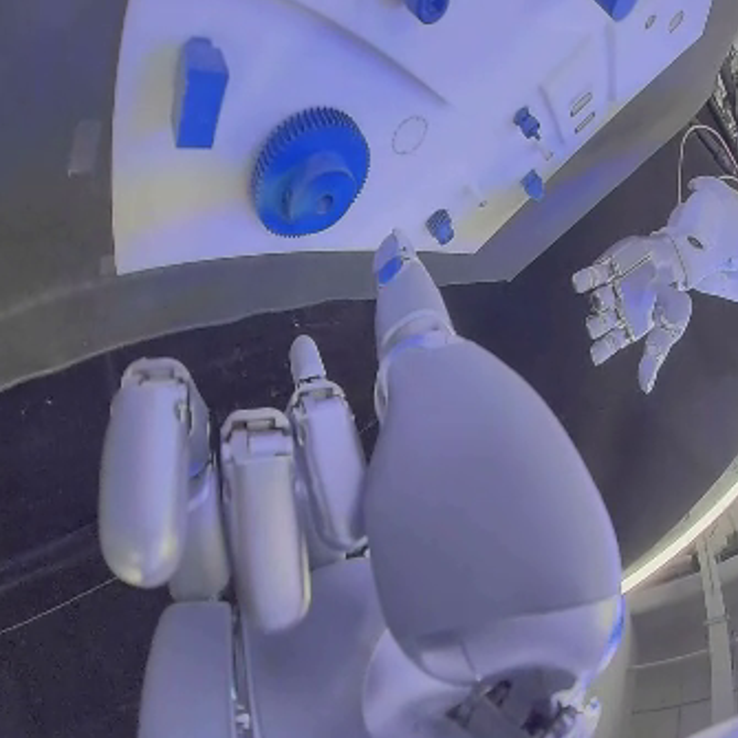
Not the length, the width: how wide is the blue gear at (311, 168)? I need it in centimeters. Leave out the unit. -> 5.6
